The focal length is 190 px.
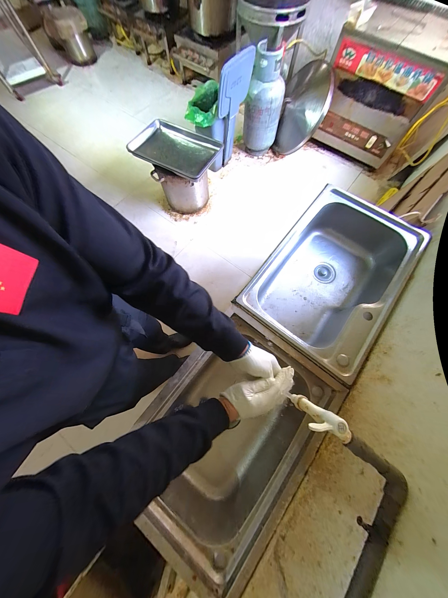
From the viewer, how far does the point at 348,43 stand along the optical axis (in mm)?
1436

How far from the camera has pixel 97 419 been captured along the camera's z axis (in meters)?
0.490

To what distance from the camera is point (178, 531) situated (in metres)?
0.494

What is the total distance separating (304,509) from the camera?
0.444m

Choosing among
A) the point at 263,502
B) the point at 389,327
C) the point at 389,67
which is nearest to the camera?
the point at 263,502

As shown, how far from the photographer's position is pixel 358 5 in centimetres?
134.9

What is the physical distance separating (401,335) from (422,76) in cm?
201.5

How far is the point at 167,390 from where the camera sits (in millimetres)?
570

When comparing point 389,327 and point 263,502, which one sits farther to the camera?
point 389,327

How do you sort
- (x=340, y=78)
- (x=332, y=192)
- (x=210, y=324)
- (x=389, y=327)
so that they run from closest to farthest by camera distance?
(x=210, y=324), (x=389, y=327), (x=332, y=192), (x=340, y=78)

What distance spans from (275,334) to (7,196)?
612 mm

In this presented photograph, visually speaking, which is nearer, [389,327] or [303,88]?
[389,327]

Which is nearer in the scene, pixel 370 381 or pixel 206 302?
pixel 206 302

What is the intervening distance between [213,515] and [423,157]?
2.681 metres

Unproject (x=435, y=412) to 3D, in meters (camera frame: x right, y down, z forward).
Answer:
(0.385, 0.205, 0.342)

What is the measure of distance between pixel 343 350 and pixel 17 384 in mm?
727

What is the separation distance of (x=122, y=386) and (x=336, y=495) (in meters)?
0.563

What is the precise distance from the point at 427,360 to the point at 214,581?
732 millimetres

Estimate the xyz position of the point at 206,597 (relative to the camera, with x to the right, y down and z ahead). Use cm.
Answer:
(-3.9, 67.8, 42.8)

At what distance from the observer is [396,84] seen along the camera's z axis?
4.574ft

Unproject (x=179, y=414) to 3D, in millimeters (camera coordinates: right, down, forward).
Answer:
(-90, 233, 378)

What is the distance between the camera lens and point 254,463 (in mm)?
678

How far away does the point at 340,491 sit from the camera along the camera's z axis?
0.399 meters
